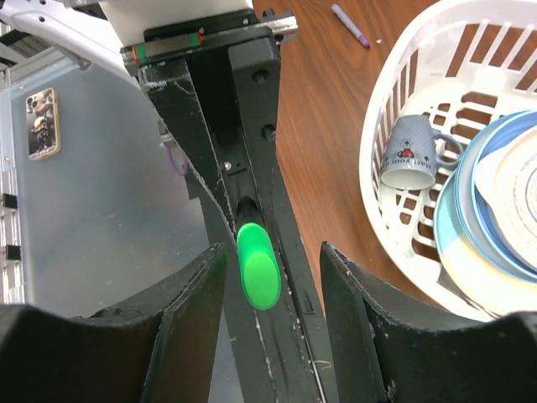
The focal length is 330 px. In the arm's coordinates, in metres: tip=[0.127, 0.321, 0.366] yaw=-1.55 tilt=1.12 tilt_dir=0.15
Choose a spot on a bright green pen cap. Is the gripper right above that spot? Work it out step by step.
Bright green pen cap: pixel (260, 272)
Going straight down, the gripper lands at: (272, 246)
Error right in the image: about 0.002 m
Error up in the image: about -0.012 m
Image right, in the arm's axes = (cos(yaw), sin(yaw)) = (cos(-1.55), sin(-1.55)) = (0.021, -1.000)
Image up, in the arm's axes = (-sin(yaw), cos(yaw)) = (1.000, 0.021)
Move = error right * image right + error up * image up = 0.002 * (0.021, -1.000) + (-0.012) * (1.000, 0.021) = (-0.012, -0.002) m
Goal = tip + move = (0.127, 0.321) + (-0.012, -0.002) = (0.115, 0.319) m
Distance to move = sqrt((-0.012)^2 + (-0.002)^2) = 0.012 m
Lined up (within 0.02 m)? 0.012 < 0.02, so yes
